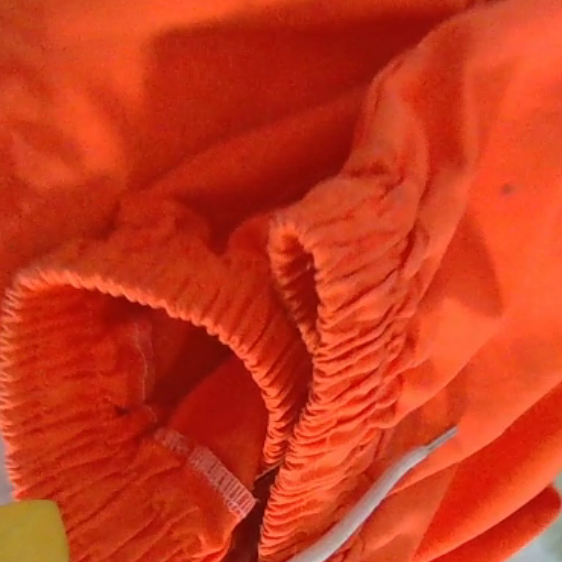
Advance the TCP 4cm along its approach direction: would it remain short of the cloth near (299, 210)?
Yes.
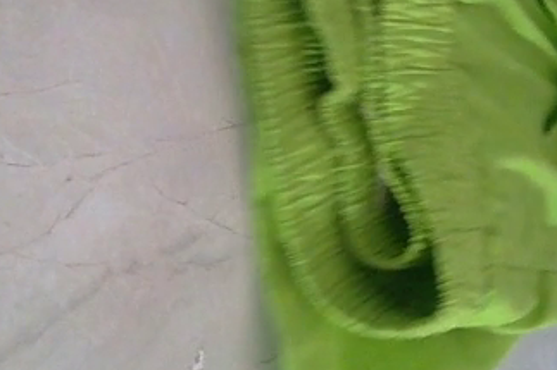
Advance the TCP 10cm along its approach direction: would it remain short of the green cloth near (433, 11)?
Yes.
